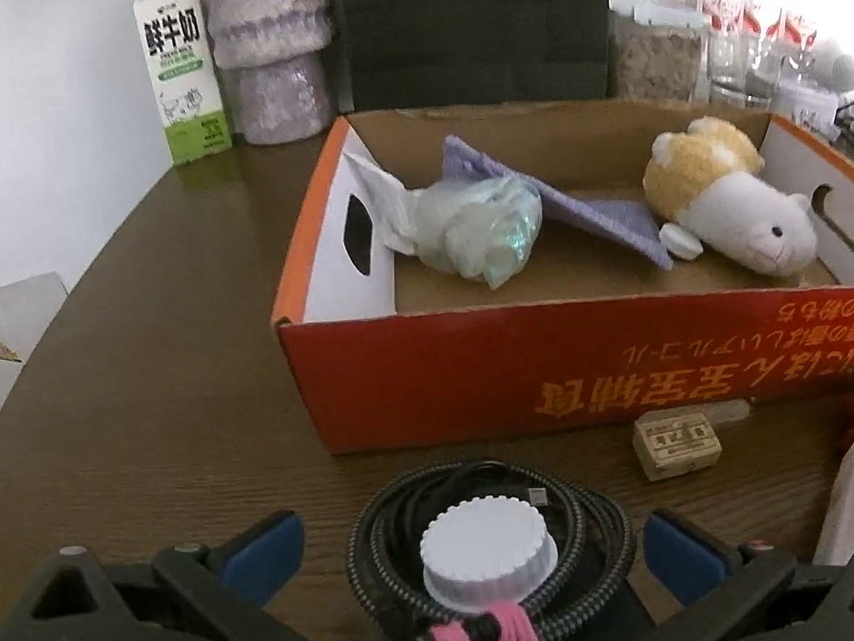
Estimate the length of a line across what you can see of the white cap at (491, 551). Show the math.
True span ≈ 3.7 cm
Edges: (423, 570), (551, 535)
Span in the image = √((551 − 423)² + (570 − 535)²) = 133 px
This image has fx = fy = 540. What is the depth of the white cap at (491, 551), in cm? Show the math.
Distance from the camera = focal length × true span ÷ span in the image = 540 × 3.7 ÷ 133 = 15.0 cm
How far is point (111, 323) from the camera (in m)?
0.302
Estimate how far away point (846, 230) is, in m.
0.281
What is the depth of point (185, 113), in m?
0.466
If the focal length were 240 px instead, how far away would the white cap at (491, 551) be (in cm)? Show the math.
Distance from the camera = focal length × true span ÷ span in the image = 240 × 3.7 ÷ 133 = 6.7 cm
